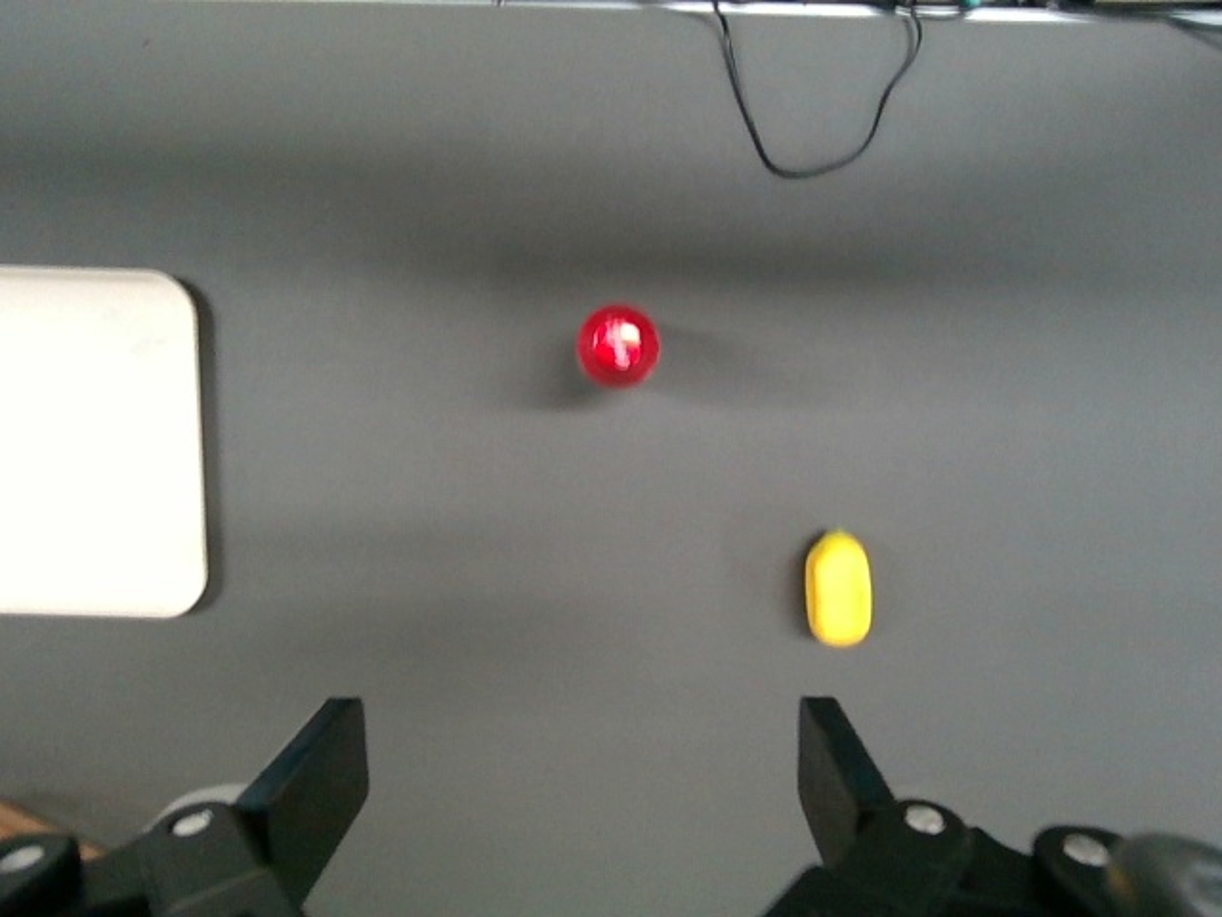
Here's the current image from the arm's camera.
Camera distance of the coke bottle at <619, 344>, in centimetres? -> 40.6 cm.
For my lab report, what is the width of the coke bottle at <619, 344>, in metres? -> 0.049 m.
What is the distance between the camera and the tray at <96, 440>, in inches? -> 22.2 in.
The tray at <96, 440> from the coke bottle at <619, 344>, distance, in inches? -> 17.2 in.
